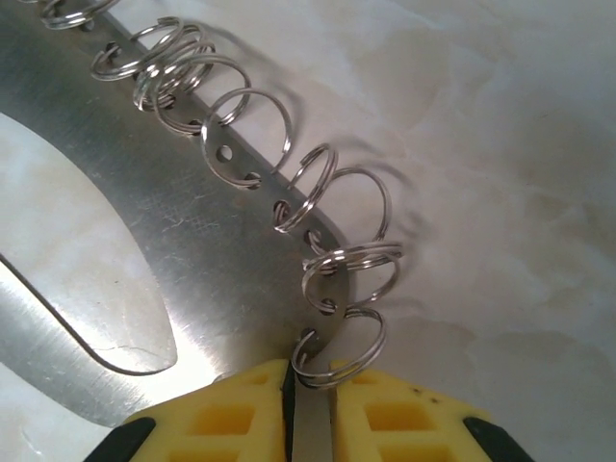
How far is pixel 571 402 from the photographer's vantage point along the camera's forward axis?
9.3cm

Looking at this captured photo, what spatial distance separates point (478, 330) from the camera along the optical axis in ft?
0.31

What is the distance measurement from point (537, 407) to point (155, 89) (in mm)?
126

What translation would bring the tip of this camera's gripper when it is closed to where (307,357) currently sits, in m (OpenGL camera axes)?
(-0.001, 0.005, -0.001)

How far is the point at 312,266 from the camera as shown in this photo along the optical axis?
9.5cm

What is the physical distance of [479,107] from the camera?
9.6cm

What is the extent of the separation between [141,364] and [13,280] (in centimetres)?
4.0

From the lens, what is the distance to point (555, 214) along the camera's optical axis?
0.311 ft

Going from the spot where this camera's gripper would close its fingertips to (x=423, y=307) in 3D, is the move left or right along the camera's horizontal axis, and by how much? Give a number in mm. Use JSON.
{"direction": "right", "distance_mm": 28}

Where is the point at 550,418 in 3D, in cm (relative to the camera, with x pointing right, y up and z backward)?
(6.0, -4.5, -9.3)

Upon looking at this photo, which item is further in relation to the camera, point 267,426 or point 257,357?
point 257,357

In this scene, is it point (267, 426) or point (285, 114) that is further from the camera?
point (285, 114)

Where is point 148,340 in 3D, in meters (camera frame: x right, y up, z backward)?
(-0.040, -0.027, -0.095)

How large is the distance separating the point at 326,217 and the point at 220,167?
3.0cm

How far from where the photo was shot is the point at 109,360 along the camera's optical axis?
0.10m

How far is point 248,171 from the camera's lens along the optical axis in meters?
0.10

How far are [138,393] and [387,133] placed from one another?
0.09 meters

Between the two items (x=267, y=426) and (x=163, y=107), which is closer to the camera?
(x=267, y=426)

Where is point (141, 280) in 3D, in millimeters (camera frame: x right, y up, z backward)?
(-42, -12, -96)

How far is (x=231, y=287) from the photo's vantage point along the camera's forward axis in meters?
0.10

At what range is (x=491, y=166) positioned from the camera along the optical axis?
96 mm

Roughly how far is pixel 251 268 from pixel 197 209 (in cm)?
2.0

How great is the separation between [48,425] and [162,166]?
0.236 ft

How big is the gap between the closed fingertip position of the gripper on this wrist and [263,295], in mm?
24
